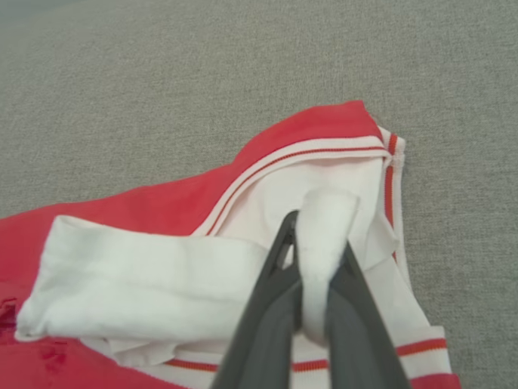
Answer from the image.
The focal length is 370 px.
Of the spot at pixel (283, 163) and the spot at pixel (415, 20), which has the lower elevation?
The spot at pixel (415, 20)

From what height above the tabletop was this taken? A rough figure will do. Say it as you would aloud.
Sixteen centimetres

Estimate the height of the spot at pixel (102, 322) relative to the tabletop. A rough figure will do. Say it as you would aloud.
Five centimetres

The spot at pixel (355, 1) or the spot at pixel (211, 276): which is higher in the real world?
The spot at pixel (211, 276)

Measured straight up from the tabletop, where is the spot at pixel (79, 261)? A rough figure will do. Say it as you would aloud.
Six centimetres

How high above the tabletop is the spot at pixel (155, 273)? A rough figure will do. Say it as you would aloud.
Six centimetres

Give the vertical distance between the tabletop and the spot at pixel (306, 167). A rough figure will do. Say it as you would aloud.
Four centimetres

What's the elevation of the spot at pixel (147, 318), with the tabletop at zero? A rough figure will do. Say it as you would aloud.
Five centimetres

